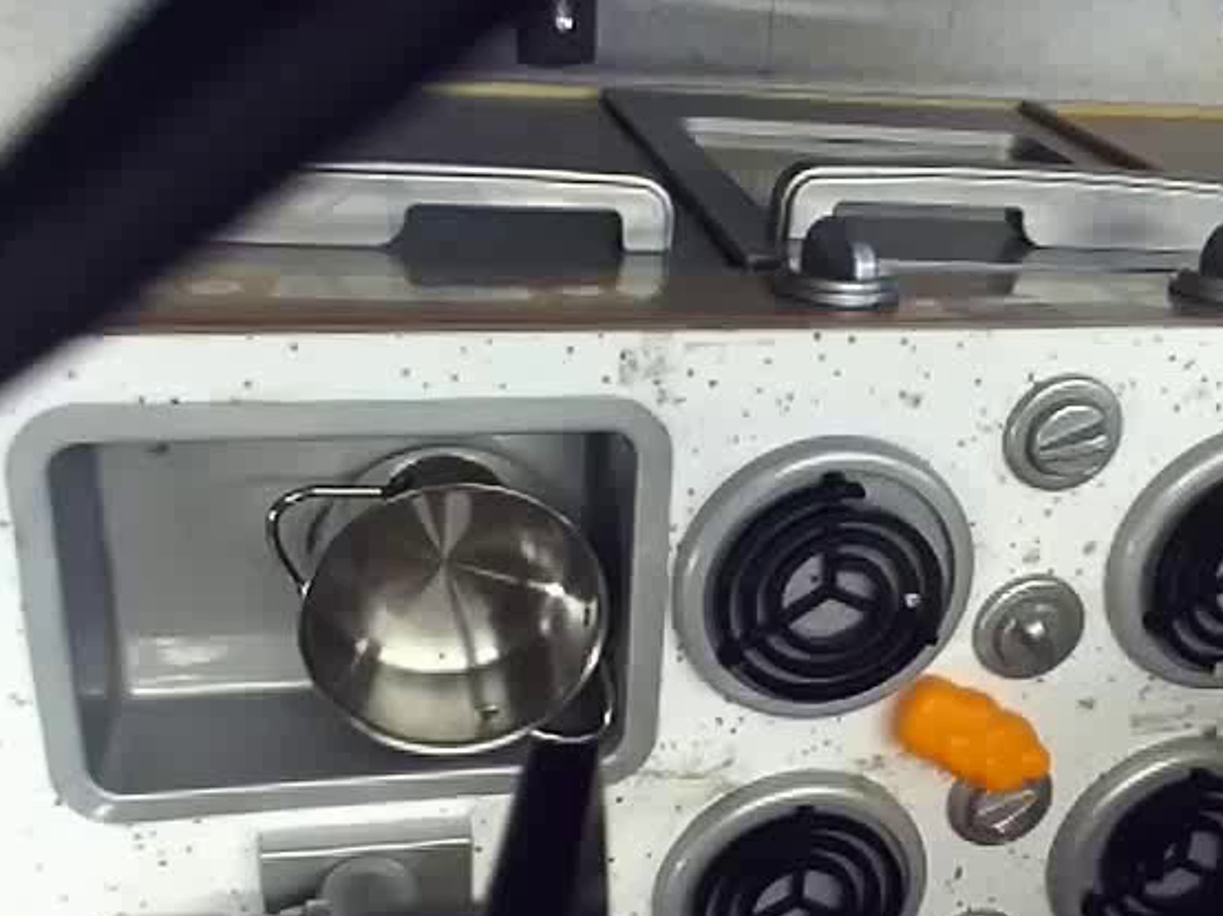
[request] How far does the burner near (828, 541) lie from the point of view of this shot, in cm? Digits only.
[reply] 68.2
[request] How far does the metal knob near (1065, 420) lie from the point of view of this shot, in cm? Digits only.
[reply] 68.7
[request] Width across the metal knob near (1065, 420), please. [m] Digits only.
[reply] 0.050
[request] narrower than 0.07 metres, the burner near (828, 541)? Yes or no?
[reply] No
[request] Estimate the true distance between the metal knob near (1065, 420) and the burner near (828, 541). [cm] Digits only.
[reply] 11.3
